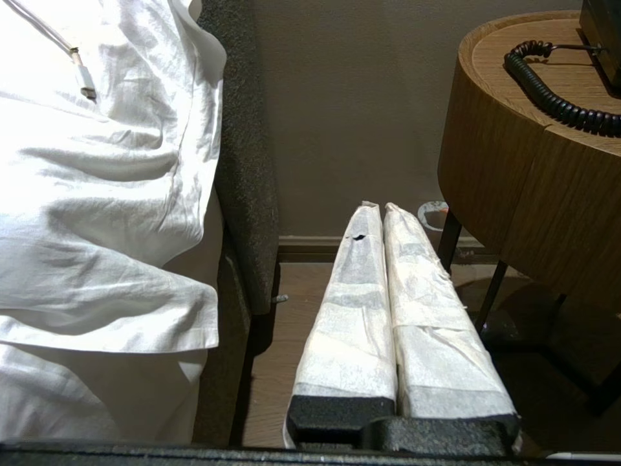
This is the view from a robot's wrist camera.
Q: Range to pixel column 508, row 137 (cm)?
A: 36.6 cm
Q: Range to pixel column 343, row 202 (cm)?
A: 95.1 cm
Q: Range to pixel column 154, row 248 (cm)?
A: 33.7 cm
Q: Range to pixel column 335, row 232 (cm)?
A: 101.5 cm
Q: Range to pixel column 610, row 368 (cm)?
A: 77.5 cm
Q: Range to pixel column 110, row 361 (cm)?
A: 30.3 cm
